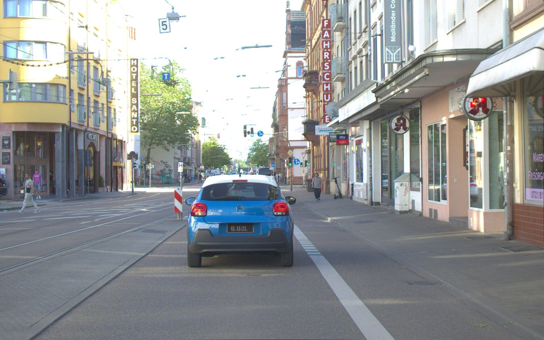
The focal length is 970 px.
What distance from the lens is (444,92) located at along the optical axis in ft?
87.2

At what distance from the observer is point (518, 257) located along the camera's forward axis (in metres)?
16.3

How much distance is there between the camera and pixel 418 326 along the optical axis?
9.73m

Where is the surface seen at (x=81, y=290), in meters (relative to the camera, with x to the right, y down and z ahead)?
(-2.43, 1.58, 12.48)

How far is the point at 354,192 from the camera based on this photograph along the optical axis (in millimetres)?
51951

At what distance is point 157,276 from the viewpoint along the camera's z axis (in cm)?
1434

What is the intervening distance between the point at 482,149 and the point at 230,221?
32.1ft

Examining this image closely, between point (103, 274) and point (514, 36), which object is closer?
point (103, 274)

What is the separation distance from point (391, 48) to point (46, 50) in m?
32.1

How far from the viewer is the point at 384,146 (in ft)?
137

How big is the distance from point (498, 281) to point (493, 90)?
473cm

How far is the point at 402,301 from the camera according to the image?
11.6 m

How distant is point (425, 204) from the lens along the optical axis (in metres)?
30.5

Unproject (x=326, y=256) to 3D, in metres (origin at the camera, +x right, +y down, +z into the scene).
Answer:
(1.06, 1.66, 18.10)

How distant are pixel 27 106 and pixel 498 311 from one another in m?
56.0

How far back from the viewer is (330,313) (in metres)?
10.5

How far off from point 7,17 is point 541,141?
5124 cm

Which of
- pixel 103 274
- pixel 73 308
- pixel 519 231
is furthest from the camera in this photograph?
pixel 519 231

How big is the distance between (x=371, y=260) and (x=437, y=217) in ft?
37.8

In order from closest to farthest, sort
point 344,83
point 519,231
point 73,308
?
point 73,308
point 519,231
point 344,83

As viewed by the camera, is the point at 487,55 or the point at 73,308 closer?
the point at 73,308

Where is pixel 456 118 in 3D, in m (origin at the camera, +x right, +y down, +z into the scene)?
(4.82, -1.25, 25.09)
